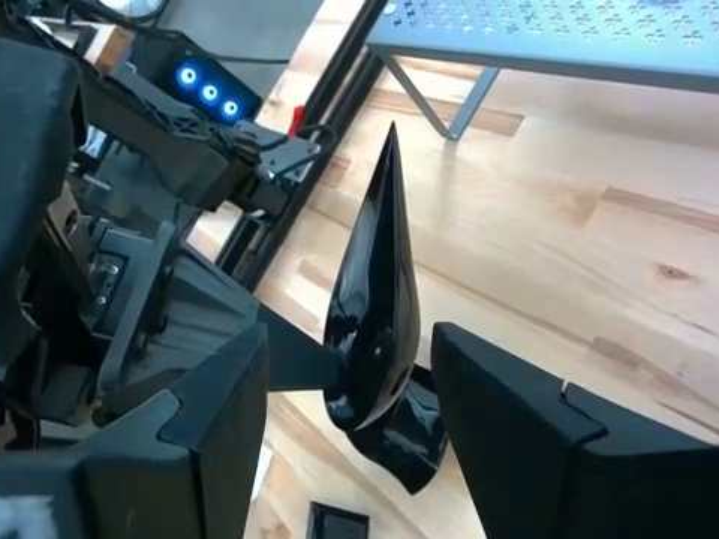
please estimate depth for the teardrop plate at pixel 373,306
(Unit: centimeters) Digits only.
15.5
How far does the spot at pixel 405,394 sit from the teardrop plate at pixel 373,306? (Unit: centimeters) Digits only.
28.4
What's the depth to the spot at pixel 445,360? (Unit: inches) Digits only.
4.0
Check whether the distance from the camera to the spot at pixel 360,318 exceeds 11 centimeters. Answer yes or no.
yes
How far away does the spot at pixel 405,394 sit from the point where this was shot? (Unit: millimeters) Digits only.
421
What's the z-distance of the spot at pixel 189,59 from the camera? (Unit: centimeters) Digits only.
189.5
